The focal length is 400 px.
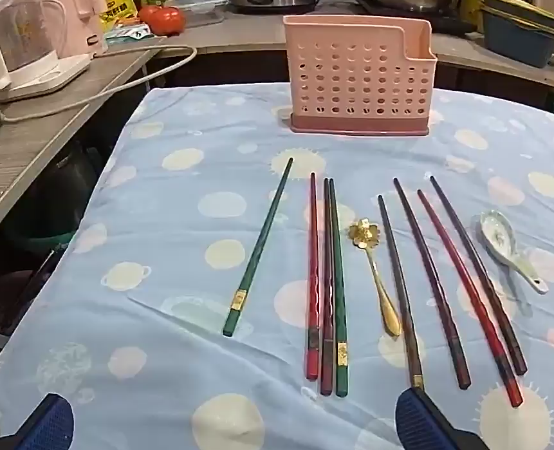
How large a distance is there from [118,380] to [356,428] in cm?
16.5

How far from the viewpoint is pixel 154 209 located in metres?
0.391

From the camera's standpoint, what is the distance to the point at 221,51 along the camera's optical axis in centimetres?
75.9

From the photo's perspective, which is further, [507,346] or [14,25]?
[14,25]

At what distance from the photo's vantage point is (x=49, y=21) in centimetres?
58.8

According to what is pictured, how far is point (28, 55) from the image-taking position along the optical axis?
53.2 centimetres

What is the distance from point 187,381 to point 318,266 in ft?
0.461

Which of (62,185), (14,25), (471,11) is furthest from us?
(471,11)

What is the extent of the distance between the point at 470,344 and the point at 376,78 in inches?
12.68

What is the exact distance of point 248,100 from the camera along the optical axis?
1.940ft

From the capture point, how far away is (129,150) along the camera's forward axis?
49.8 centimetres

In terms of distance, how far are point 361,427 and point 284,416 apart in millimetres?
50

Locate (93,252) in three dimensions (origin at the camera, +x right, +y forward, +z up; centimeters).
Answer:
(-17.4, 34.8, -2.3)

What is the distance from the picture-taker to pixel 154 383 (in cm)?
24.3

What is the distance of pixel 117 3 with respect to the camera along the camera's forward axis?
844mm

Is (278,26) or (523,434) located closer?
(523,434)

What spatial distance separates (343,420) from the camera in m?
0.222

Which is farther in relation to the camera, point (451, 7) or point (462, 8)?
point (462, 8)

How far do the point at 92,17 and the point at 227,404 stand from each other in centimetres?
75.7

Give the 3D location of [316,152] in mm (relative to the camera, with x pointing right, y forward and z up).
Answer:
(47, 460, 85)

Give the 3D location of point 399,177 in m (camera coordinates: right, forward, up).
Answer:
(0.134, 0.419, 0.054)

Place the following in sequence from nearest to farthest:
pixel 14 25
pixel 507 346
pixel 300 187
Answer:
pixel 507 346 → pixel 300 187 → pixel 14 25

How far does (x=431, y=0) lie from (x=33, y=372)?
1079mm
